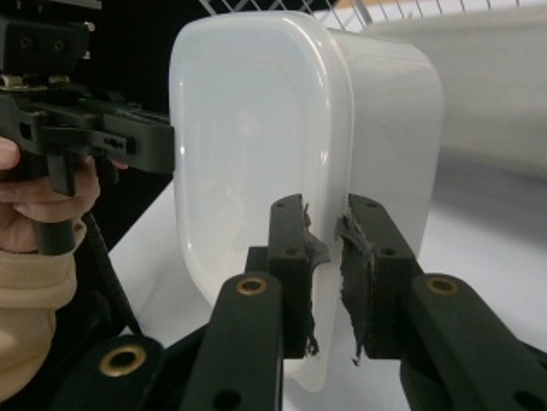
- What depth does the camera see the white container at column 256, row 128 at (millimetres)? A rough figure will do.
- About 139 millimeters.
- Measure the straight-line distance from the surface at column 471, row 168 to the white container at column 256, row 128. (in millimetres) A rough figure will do.
- Roughly 203 millimeters in a straight line.
- Camera-to-surface at column 527, row 87 range (millimetres)? A rough figure will do.
- It's about 260 millimeters away.
- How far is the surface at column 385, row 278 away from the surface at column 527, row 87 (millimetres)? A rough figure will do.
- About 266 millimeters apart.
- How far is the surface at column 385, row 278 from where the picture was taken (millimetres)? A rough figure will do.
- Looks like 73 millimeters.
- Which one is farther, camera-wise: the surface at column 544, row 327 or the surface at column 414, row 285?
- Farther: the surface at column 544, row 327
- Is it the case that the surface at column 276, row 235 lies farther from the camera than the surface at column 451, row 130? Write 1 for yes and 0 for no.
- 0
